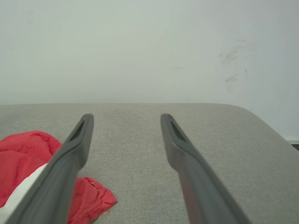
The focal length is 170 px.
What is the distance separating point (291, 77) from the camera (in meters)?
0.70

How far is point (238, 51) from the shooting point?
640mm

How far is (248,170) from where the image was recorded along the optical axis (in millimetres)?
319

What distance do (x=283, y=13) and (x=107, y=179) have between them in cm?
74.3

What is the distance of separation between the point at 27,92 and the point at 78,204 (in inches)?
26.29

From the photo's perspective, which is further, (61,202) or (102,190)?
(102,190)

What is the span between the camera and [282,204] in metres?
0.27

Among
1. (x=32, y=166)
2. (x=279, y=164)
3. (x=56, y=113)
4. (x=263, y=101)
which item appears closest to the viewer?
(x=32, y=166)

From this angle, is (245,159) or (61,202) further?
(245,159)

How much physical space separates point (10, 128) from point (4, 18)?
45.4 cm

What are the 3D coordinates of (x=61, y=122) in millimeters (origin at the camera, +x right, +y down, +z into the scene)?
(-220, 28, 395)

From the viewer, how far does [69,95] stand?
0.68 metres

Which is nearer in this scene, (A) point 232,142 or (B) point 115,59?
(A) point 232,142

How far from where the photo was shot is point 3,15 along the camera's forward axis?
516 millimetres

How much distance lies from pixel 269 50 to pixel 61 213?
2.582ft

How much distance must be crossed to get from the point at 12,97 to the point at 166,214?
803 millimetres

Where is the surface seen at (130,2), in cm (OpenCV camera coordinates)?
(-6.3, -36.3, 54.0)

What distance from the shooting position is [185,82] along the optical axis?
2.247ft

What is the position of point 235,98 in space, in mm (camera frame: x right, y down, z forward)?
(346, -55, 731)

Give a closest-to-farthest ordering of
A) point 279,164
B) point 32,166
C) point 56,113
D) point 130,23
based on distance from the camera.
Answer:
point 32,166
point 279,164
point 56,113
point 130,23

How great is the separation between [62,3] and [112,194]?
0.61 m

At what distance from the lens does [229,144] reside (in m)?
0.37

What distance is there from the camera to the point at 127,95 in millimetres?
696
